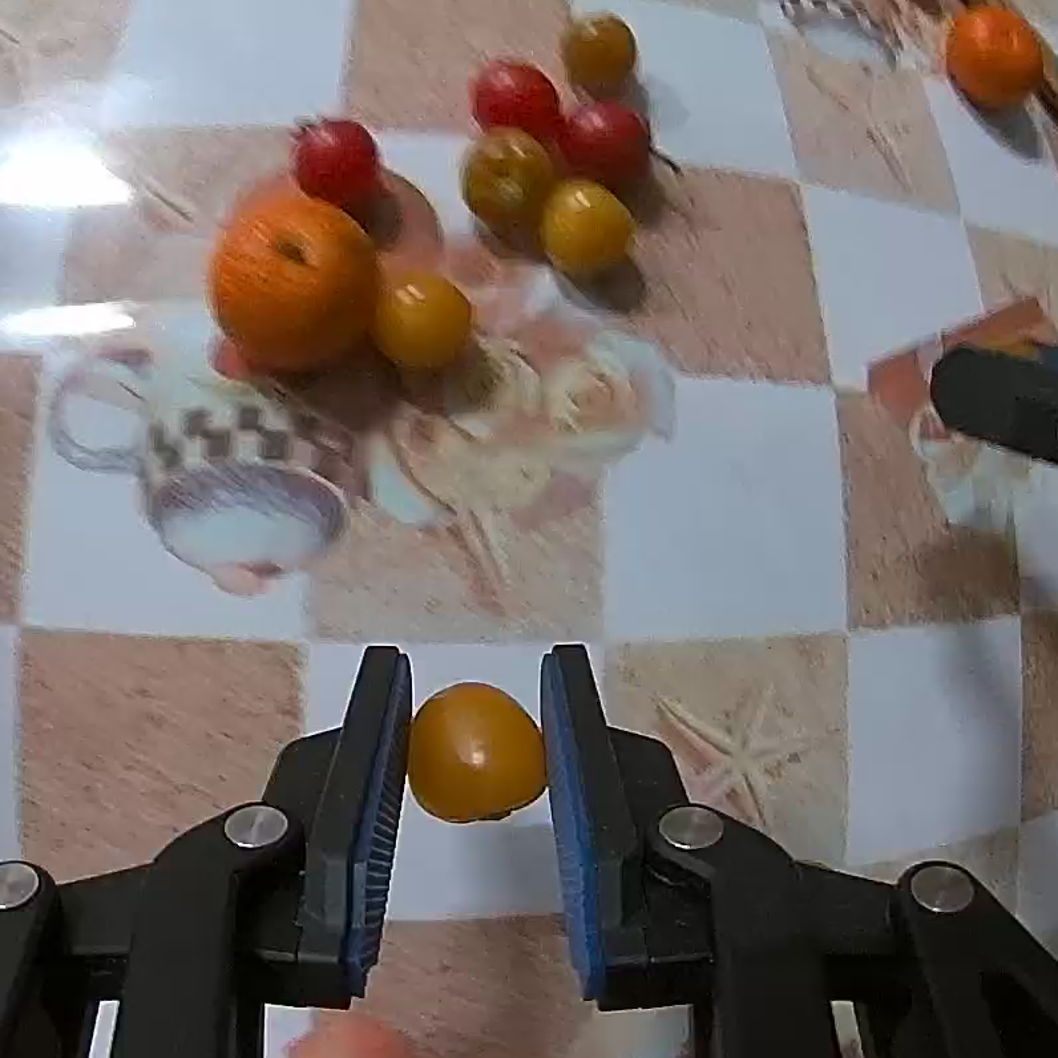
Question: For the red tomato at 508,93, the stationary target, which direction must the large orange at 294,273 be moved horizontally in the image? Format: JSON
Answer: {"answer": "right"}

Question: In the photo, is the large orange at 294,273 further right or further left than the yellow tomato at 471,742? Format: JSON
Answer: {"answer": "left"}

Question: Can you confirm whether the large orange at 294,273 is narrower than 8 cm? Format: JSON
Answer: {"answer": true}

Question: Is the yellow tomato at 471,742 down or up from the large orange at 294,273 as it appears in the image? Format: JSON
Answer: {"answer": "down"}

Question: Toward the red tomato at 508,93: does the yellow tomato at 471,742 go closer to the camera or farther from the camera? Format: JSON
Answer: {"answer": "farther"}

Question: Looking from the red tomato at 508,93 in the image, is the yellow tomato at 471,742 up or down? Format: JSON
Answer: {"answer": "down"}

